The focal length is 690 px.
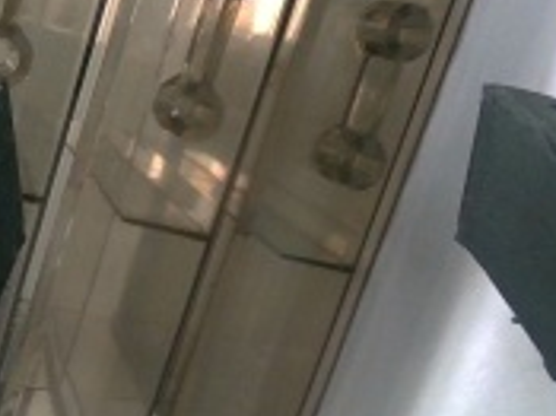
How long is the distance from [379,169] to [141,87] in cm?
5.0

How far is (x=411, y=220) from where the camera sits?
140 mm

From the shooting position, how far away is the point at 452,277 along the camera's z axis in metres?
0.129

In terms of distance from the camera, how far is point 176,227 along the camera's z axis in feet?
0.412

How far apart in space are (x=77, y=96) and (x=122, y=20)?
15mm

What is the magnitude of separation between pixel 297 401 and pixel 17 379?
2.34 inches

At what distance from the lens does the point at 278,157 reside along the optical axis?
130 mm

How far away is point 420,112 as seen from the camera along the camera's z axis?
139mm

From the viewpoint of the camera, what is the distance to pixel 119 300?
0.126 metres

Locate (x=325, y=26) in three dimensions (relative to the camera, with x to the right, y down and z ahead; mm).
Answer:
(8, -33, 126)

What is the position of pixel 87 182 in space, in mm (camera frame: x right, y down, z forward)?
(-33, -4, 116)

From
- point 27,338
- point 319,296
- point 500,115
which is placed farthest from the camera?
point 319,296

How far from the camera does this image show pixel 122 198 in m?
0.120

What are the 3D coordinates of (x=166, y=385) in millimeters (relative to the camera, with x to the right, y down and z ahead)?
(-22, 35, 135)

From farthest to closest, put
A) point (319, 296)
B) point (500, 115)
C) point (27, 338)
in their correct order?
1. point (319, 296)
2. point (27, 338)
3. point (500, 115)

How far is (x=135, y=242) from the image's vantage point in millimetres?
123

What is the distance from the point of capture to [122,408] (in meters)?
0.133

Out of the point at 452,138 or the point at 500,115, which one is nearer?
the point at 500,115

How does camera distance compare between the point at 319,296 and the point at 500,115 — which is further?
the point at 319,296

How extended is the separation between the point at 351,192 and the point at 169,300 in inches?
1.63

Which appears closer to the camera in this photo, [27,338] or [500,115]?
[500,115]

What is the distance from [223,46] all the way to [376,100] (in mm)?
33
